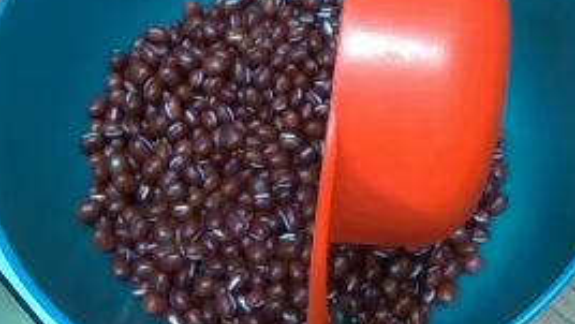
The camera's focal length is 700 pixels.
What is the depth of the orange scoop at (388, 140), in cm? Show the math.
Real span ≈ 3.5 cm
Edge pixels: (329, 132), (493, 155)
Span in the image = √((493 - 329)² + (155 - 132)²) = 166 px
Distance from the camera = focal length × real span / span in the image = 700 × 3.5 / 166 = 14.8 cm
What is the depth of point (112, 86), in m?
0.222
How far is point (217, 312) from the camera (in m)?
0.194
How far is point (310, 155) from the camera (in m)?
0.221
